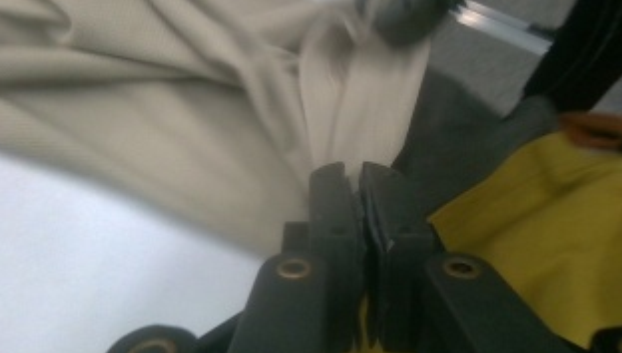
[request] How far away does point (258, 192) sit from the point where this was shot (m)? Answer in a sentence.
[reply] Point (258, 192) is at a depth of 0.12 m.
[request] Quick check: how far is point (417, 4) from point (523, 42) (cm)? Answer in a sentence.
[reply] The distance from point (417, 4) to point (523, 42) is 115 cm.
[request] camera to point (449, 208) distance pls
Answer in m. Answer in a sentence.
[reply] In camera coordinates, point (449, 208) has a depth of 0.23 m.
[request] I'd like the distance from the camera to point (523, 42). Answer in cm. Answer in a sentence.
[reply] Point (523, 42) lies at roughly 110 cm from the camera.
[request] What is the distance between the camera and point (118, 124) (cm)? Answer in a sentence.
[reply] The distance between the lens and point (118, 124) is 13 cm.
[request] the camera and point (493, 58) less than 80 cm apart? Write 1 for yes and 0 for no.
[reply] 0
